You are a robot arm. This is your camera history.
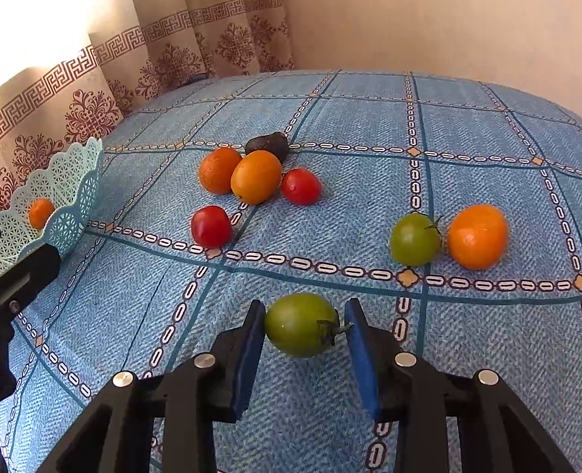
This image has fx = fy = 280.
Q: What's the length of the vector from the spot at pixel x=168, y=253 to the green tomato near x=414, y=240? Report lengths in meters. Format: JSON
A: {"answer_m": 0.163}
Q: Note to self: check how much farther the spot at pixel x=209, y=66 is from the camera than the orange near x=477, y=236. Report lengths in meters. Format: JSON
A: {"answer_m": 0.491}
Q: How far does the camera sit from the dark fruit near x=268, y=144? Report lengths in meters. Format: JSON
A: {"answer_m": 0.222}
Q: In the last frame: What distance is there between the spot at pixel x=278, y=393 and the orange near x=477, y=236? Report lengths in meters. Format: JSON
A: {"answer_m": 0.128}
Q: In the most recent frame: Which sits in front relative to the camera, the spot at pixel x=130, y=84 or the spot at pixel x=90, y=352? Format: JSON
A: {"answer": "spot at pixel x=90, y=352"}
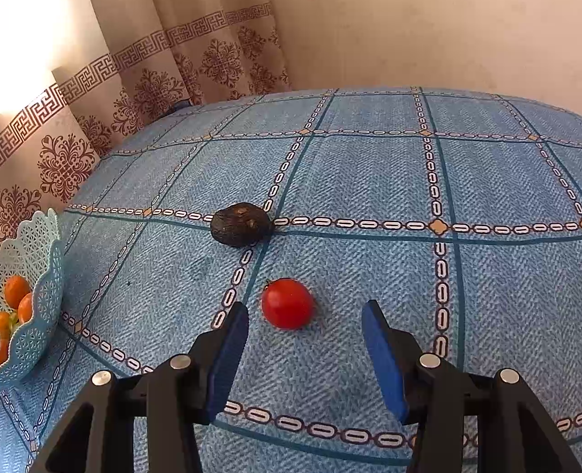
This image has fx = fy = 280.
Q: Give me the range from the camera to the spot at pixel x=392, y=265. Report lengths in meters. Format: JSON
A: {"answer_m": 0.155}
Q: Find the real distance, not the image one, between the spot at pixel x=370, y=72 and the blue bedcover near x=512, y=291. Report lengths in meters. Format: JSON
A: {"answer_m": 0.937}
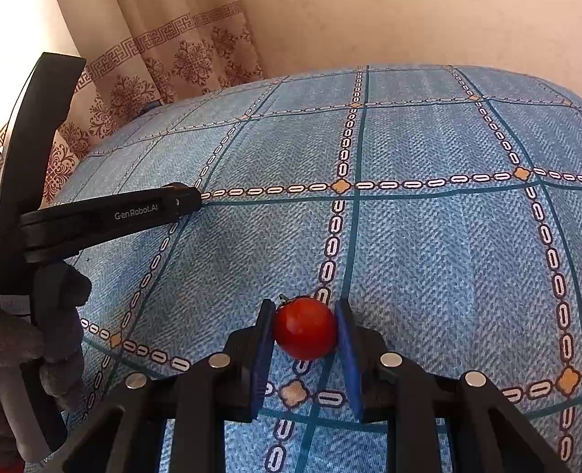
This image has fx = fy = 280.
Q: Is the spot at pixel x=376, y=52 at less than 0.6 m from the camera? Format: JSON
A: {"answer": false}
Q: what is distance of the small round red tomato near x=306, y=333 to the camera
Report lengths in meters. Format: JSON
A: {"answer_m": 0.103}
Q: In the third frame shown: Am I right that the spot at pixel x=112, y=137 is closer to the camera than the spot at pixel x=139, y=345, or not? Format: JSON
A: {"answer": false}
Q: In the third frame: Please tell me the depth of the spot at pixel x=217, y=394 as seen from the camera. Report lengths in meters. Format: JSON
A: {"answer_m": 0.065}
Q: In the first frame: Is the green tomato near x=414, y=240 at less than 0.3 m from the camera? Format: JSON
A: {"answer": true}
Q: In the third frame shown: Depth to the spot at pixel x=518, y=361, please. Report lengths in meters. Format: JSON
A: {"answer_m": 0.080}
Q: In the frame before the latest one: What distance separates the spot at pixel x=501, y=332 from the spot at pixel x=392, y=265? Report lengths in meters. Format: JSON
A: {"answer_m": 0.075}
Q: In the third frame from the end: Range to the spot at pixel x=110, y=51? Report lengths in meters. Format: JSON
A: {"answer_m": 0.388}
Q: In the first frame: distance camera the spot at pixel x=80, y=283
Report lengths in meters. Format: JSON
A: {"answer_m": 0.182}
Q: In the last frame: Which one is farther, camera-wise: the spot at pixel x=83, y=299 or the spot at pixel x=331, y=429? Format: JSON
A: {"answer": "spot at pixel x=83, y=299"}
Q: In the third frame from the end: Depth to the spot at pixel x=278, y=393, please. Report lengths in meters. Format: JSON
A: {"answer_m": 0.118}
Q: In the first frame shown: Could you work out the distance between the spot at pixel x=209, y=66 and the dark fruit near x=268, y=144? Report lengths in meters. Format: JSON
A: {"answer_m": 0.575}
